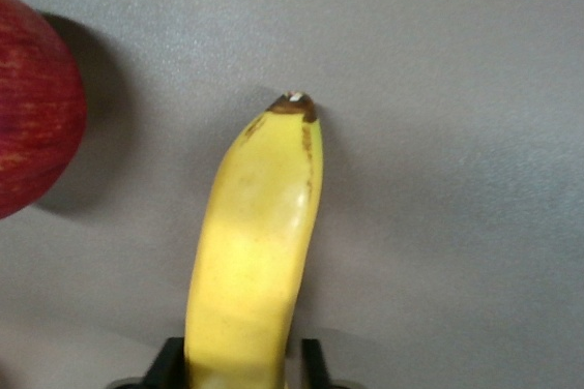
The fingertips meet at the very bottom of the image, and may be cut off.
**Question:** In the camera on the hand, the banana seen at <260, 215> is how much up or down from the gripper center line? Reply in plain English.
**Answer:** A correction of 0.068 m up.

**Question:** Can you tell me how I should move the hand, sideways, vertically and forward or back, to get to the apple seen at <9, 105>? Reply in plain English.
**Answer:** Shift 0.055 m left, 0.097 m up and 0.055 m back.

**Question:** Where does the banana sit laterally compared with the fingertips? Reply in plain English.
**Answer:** Should be 0.008 m right.

